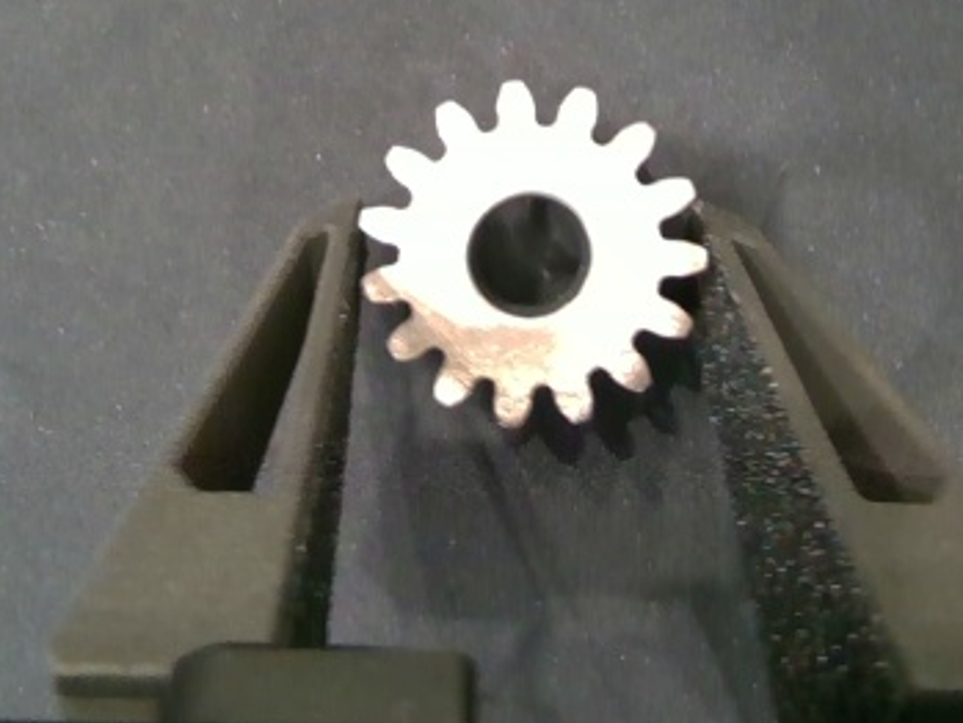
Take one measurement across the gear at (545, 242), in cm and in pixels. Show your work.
Real size ≈ 3.7 cm
Endpoints: (439, 349), (653, 135)
Size in the image = √((653 − 439)² + (349 − 135)²) = 303 px
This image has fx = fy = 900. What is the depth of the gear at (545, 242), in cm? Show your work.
Depth = focal length × real size ÷ size in the image = 900 × 3.7 ÷ 303 = 11.0 cm
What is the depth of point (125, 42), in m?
0.14
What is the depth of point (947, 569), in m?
0.07
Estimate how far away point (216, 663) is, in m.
0.06
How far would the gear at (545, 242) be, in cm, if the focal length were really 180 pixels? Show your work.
Depth = focal length × real size ÷ size in the image = 180 × 3.7 ÷ 303 = 2.2 cm
